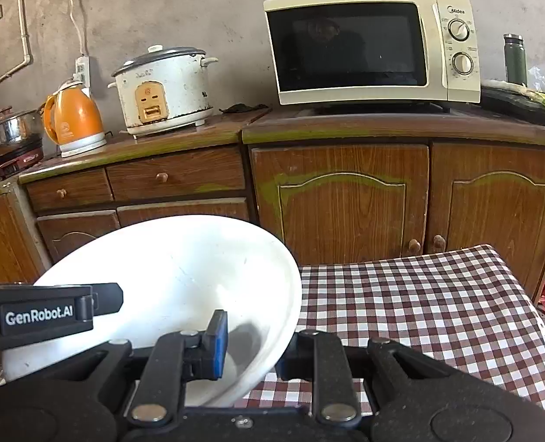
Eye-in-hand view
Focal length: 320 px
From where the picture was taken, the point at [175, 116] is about 79.0cm away.
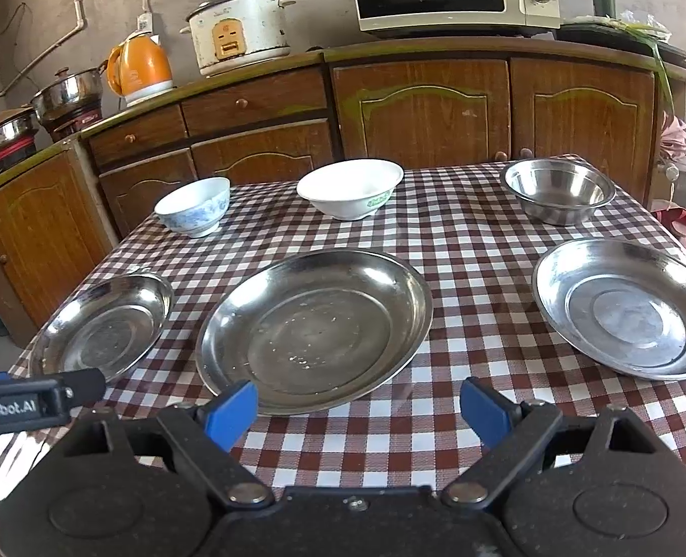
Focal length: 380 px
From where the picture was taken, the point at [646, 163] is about 63.7cm away.
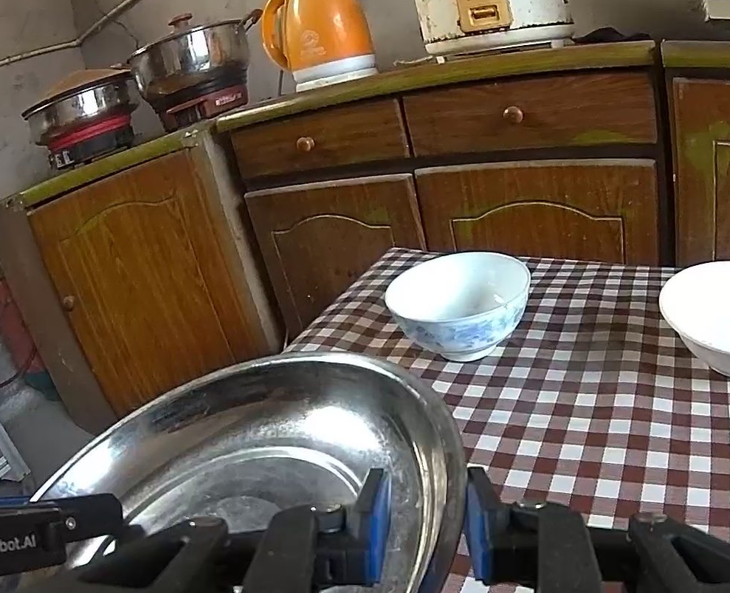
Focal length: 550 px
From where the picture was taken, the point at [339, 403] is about 20.8cm away.
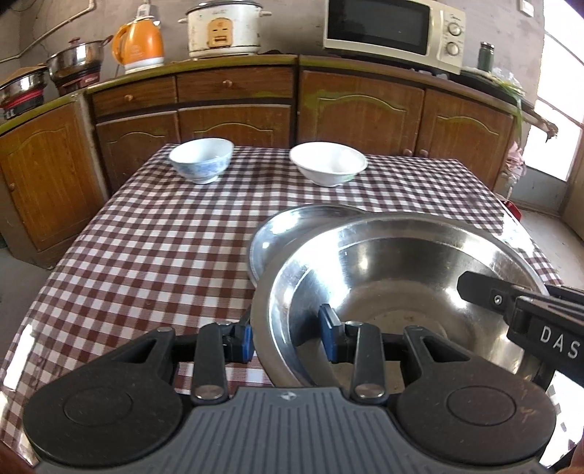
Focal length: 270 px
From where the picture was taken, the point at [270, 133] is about 78.8cm away.
